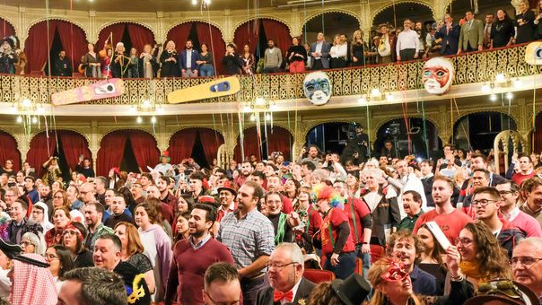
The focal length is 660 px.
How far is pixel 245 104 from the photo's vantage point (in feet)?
62.1

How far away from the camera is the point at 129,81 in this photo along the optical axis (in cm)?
1880

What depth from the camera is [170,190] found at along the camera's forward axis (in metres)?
10.2

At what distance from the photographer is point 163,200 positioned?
351 inches

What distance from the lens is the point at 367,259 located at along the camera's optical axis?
703 cm

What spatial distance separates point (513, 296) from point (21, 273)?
7.88 ft

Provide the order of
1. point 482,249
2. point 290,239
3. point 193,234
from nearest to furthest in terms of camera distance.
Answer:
point 482,249
point 193,234
point 290,239

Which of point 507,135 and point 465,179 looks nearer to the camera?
point 465,179

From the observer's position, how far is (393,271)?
3.25m

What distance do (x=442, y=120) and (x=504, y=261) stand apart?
614 inches

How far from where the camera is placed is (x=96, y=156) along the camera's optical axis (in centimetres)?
2017

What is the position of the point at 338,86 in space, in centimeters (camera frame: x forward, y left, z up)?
(1852, -185, 183)

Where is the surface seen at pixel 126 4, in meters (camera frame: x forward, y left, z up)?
(19.70, 4.41, 4.52)

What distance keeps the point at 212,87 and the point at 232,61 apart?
1346 millimetres

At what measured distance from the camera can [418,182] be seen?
27.4 feet

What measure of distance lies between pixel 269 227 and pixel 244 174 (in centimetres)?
647

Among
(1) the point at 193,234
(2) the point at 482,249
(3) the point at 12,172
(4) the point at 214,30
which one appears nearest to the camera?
(2) the point at 482,249

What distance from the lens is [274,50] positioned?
19.5m

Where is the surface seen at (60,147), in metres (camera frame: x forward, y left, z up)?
(19.82, 6.43, 0.14)

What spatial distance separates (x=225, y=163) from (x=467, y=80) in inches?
291

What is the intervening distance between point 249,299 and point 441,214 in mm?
1653

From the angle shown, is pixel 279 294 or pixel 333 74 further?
pixel 333 74

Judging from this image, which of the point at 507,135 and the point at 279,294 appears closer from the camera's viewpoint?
the point at 279,294
